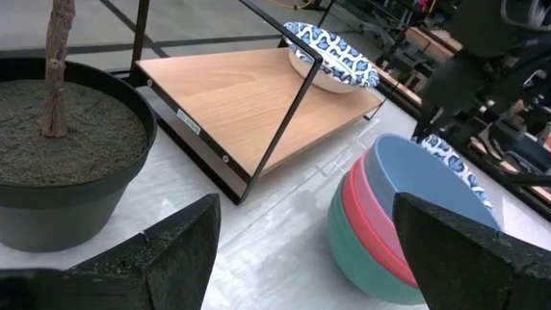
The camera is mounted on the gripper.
From this vantage point, how far off is pixel (x=13, y=254)? Tell me briefly. -> Somewhere near 20.9cm.
From where this photo was taken, how far away is pixel (x=140, y=303)? Tell me briefly. -> It's about 5.7cm away.
Guess how far pixel (x=199, y=295) is from the lens. Tell me briefly. -> Around 8.7cm.
How much deeper does pixel (x=284, y=260) sit in the image than pixel (x=390, y=184)? Tell me briefly. -> My estimate is 6.1cm.
Please tell me whether pixel (x=123, y=227) or pixel (x=464, y=290) is farther from the camera. Tell me briefly. -> That would be pixel (x=123, y=227).
Checking: how far is pixel (x=390, y=184) from pixel (x=199, y=295)? Tell me briefly. -> ~18.6cm
